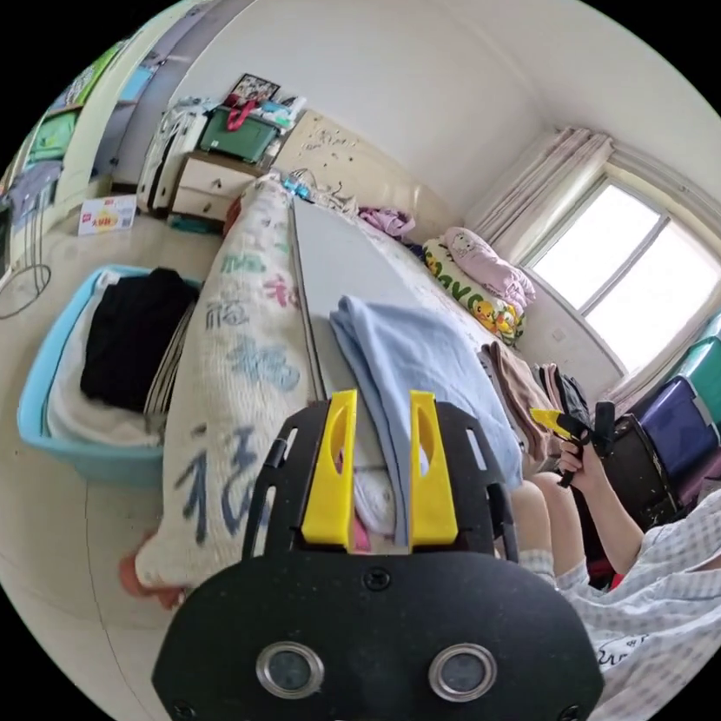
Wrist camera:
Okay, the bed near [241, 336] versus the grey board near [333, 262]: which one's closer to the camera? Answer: It's the bed.
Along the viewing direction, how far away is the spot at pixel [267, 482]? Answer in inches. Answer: Roughly 2.9 inches from the viewpoint.
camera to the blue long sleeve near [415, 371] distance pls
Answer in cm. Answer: Looks like 32.9 centimeters.
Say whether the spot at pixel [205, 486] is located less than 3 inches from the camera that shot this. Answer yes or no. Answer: no
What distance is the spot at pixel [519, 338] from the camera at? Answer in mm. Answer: Close to 1791 millimeters.
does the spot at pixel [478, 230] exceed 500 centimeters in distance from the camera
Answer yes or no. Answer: no
